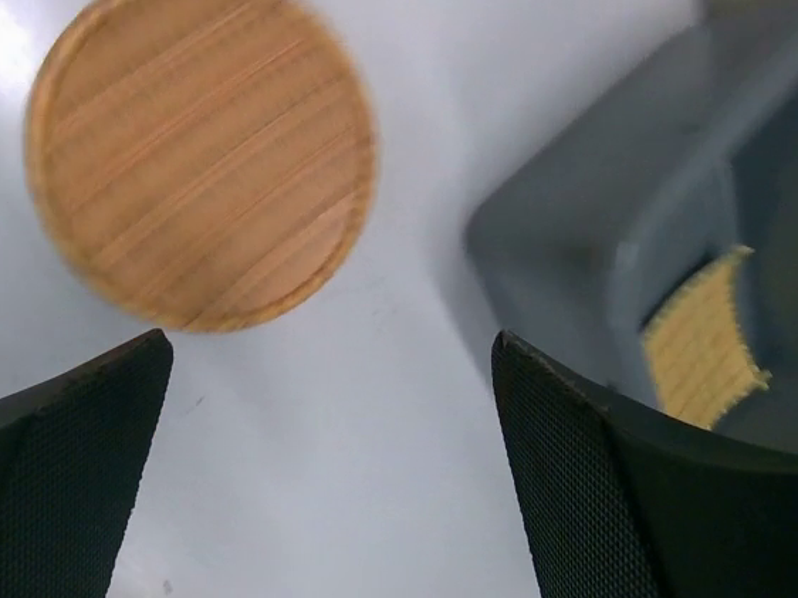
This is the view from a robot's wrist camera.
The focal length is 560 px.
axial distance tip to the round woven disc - 155 millimetres.
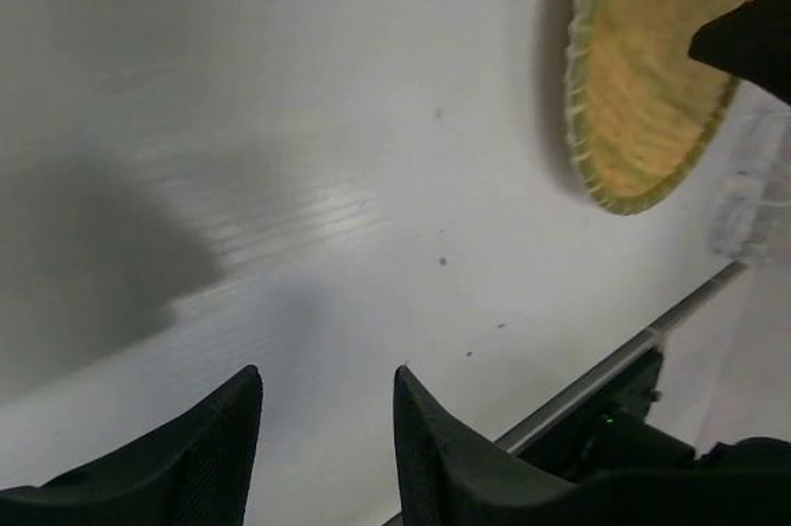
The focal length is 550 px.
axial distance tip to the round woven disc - 167 millimetres.
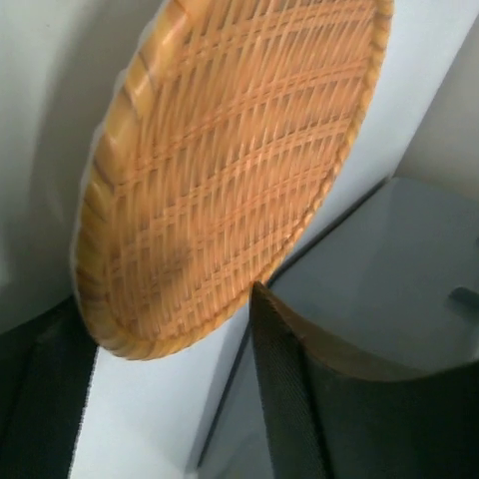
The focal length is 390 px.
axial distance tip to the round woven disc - 42 millimetres.
